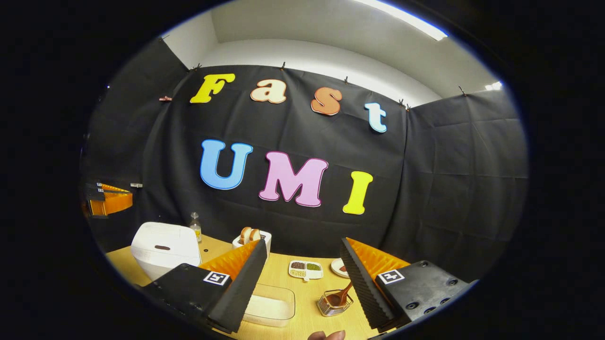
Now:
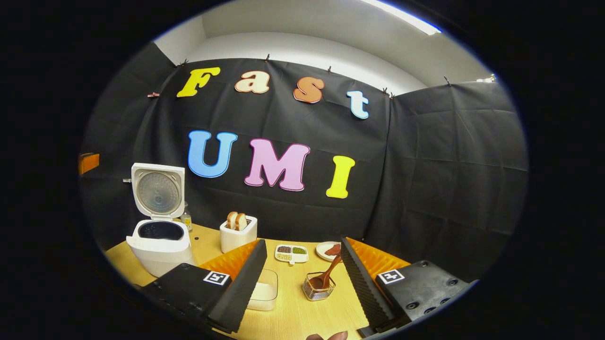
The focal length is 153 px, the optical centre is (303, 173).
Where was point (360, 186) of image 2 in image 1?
[377, 202]
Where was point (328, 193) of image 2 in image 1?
[345, 209]
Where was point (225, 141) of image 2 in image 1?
[240, 152]
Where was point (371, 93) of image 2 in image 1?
[388, 105]
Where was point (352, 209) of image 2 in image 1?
[368, 226]
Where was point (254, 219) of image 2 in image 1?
[268, 235]
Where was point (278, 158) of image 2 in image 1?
[294, 173]
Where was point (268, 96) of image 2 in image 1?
[285, 106]
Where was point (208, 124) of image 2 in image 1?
[222, 133]
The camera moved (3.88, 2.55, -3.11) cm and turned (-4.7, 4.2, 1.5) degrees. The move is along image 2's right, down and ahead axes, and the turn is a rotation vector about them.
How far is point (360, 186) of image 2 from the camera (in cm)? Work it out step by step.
Match in image 1: (377, 202)
Lens distortion: too large to triangulate
Depth ≈ 102.4 cm
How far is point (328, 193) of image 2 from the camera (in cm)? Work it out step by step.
Match in image 1: (345, 209)
Lens distortion: too large to triangulate
Depth ≈ 96.9 cm
